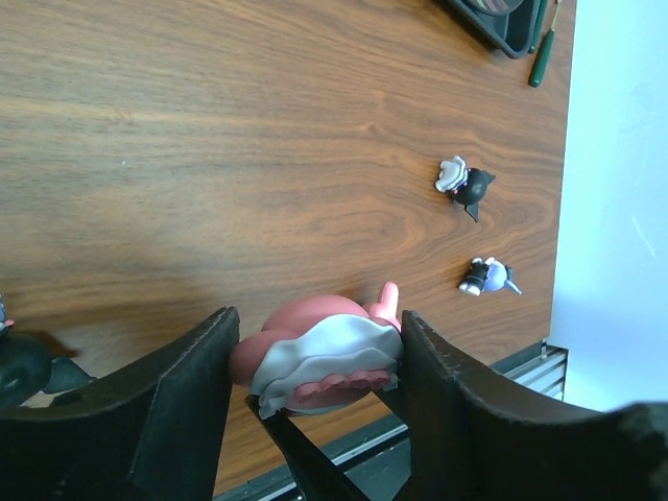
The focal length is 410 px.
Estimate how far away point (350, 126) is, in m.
0.309
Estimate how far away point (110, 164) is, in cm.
20.5
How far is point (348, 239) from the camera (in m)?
0.320
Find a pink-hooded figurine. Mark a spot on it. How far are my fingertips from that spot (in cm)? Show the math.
Where the fingertips would meet: pixel (318, 321), depth ~ 14.8 cm
Pink-hooded figurine: pixel (326, 350), depth ~ 11.9 cm
Ahead = object depth - fingertip depth = 11.9 - 14.8 = -2.9 cm
Right of the fingertips ~ 0.4 cm
Down from the fingertips ~ 0.4 cm
Straight-line distance = sqrt(ahead**2 + right**2 + down**2) = sqrt((-2.9)**2 + 0.4**2 + 0.4**2) = 3.0 cm
